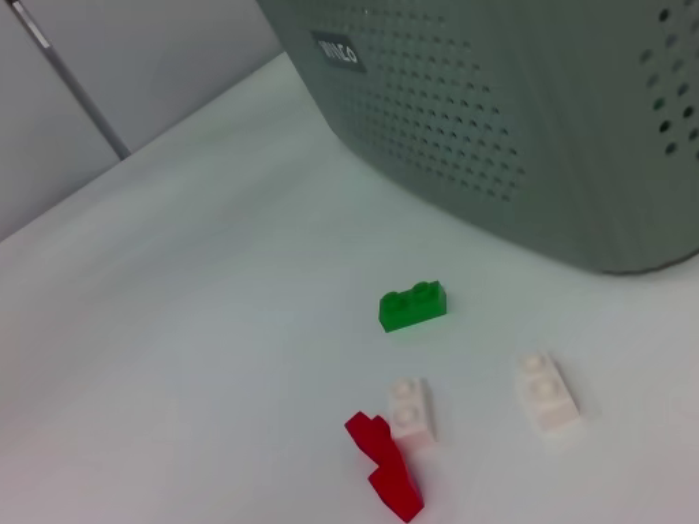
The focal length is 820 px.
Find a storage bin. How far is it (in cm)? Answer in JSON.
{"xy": [559, 79], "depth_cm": 29.3}
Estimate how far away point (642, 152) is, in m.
0.310
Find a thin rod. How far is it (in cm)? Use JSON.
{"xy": [41, 38], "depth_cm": 75.6}
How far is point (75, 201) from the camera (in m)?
0.769
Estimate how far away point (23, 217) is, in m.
0.800
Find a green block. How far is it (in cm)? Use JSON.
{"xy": [411, 306], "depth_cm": 39.3}
